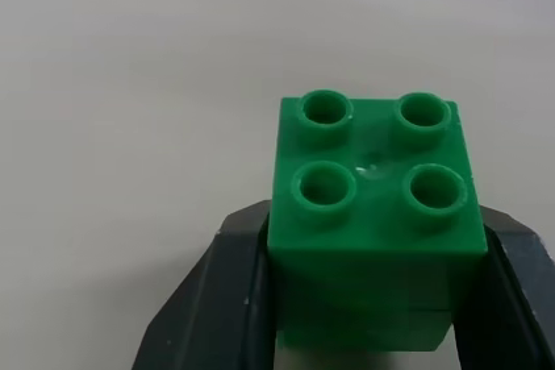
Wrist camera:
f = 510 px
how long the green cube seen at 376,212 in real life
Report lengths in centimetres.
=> 4.7
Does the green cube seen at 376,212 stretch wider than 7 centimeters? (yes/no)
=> no
